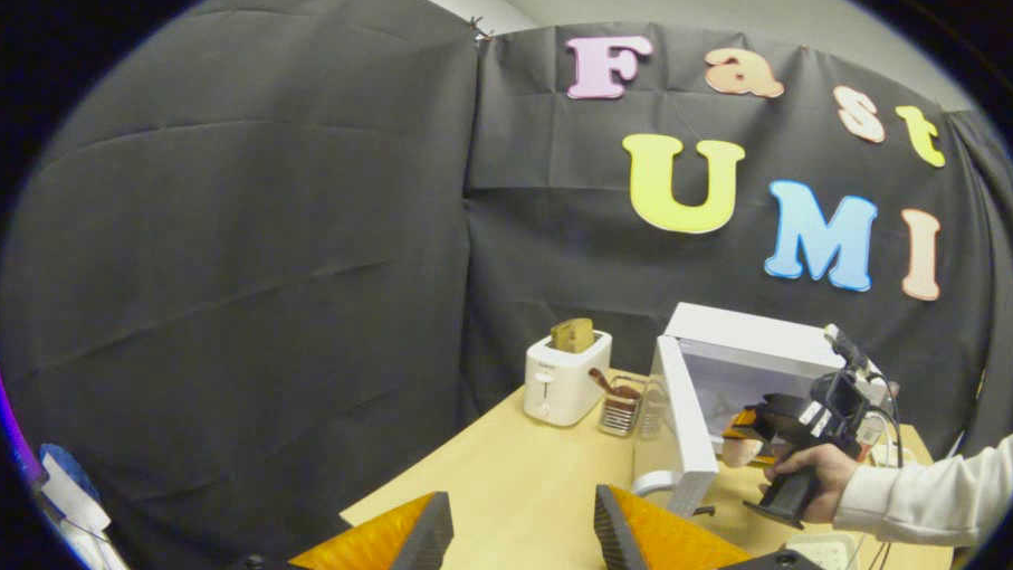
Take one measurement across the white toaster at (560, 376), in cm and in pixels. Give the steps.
True span ≈ 14.1 cm
Endpoints: (525, 374), (593, 378)
Apparent span = √((593 - 525)² + (378 - 374)²) = 68 px
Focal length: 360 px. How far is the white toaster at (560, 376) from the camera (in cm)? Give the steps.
Depth = focal length × true span / apparent span = 360 × 14.1 / 68 = 74.6 cm
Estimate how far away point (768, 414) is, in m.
0.345
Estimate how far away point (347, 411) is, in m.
0.806
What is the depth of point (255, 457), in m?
0.577
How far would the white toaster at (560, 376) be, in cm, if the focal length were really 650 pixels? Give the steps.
Depth = focal length × true span / apparent span = 650 × 14.1 / 68 = 134.8 cm
